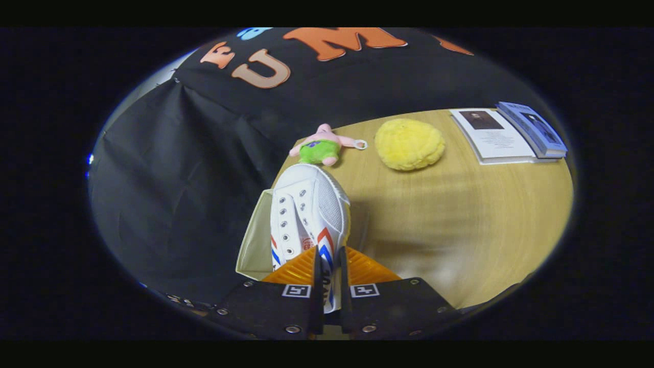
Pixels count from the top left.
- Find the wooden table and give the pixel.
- x=460, y=220
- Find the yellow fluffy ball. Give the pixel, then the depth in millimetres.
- x=410, y=144, 294 millimetres
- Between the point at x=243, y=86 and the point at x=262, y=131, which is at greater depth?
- the point at x=262, y=131
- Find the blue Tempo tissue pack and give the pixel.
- This image doesn't seem to have a blue Tempo tissue pack in it.
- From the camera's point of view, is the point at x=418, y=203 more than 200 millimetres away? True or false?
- true
